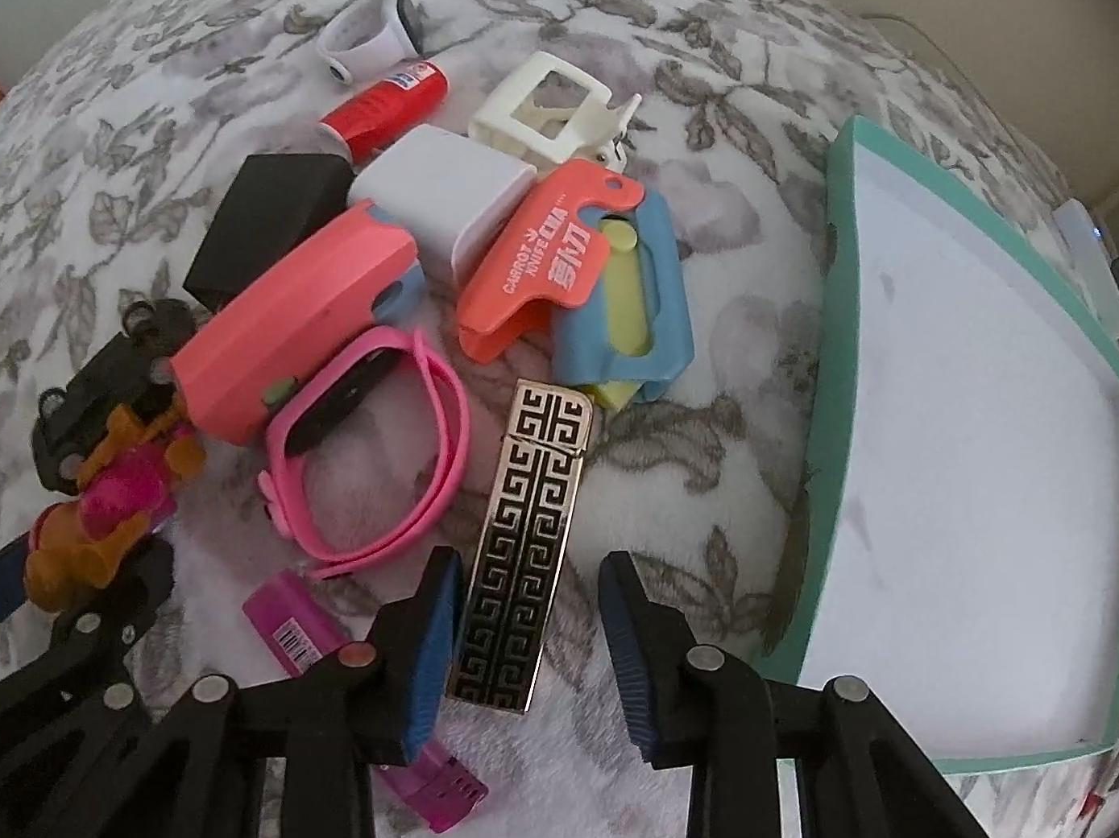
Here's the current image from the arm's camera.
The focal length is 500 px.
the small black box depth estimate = 122mm
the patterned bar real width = 19mm
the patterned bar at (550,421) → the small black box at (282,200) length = 102mm
